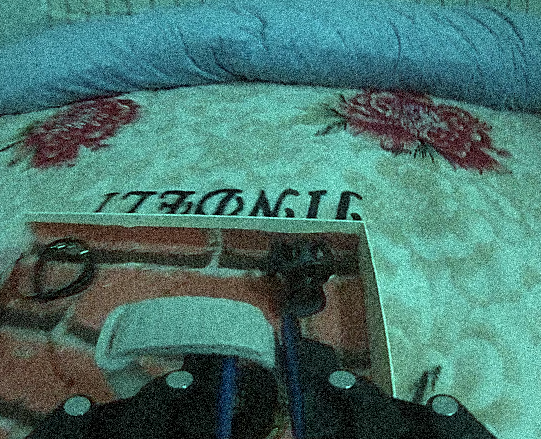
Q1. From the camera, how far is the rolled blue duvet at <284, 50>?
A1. It's roughly 54.2 cm from the lens.

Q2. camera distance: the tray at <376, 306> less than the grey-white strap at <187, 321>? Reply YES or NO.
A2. NO

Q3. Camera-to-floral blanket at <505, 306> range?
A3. Around 21.5 cm.

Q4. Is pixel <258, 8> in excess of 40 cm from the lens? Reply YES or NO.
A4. YES

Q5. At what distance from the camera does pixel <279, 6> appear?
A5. The depth is 59.7 cm.

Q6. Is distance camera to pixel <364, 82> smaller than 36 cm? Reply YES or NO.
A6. NO

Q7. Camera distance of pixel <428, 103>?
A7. Looks like 52.8 cm.

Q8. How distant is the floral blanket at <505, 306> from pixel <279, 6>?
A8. ~65.6 cm

